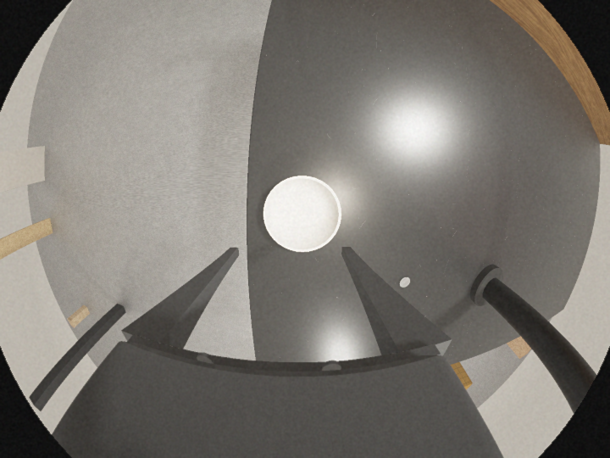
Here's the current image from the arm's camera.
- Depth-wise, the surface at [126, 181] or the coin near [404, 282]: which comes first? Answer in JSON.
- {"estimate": "coin near [404, 282]"}
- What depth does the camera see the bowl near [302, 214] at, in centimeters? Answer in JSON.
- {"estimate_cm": 25.5}
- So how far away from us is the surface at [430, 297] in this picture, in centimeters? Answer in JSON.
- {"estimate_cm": 29.8}
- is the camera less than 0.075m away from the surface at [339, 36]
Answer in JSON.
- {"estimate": false}
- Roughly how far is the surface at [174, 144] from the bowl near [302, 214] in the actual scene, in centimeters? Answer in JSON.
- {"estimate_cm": 98.0}
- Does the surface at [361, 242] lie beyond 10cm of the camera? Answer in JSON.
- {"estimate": true}
